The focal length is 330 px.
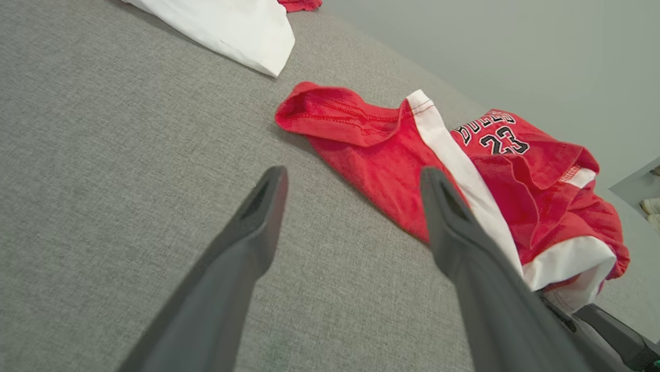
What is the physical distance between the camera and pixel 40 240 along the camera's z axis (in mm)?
143

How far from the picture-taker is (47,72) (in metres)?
0.174

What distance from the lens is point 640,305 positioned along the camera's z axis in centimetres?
32.2

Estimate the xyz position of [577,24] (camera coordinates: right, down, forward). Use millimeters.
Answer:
(485, -316, 596)

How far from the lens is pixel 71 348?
137 millimetres

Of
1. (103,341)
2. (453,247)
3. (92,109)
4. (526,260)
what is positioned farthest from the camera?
(526,260)

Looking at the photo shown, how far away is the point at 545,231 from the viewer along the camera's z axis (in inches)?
8.17

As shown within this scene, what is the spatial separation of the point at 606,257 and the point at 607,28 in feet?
2.123

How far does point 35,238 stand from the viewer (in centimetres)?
14.3

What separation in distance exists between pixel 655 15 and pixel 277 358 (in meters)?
0.842

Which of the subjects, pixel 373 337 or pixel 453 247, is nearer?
pixel 453 247

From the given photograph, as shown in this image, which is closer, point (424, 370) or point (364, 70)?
point (424, 370)

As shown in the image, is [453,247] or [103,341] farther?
[103,341]

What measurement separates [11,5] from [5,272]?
161mm

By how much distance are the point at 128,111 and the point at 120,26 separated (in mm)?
73

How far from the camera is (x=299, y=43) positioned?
296 mm

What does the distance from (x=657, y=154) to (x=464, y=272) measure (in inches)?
39.74

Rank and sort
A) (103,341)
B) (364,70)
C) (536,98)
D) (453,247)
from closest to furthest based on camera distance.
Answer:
(453,247) < (103,341) < (364,70) < (536,98)

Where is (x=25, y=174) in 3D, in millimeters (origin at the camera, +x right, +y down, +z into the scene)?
(-138, -5, 150)

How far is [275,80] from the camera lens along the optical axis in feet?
0.806

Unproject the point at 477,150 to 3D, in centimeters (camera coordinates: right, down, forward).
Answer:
(12.0, -2.9, 26.4)

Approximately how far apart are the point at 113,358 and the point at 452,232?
14.6 cm

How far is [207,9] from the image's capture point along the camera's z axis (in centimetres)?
24.7
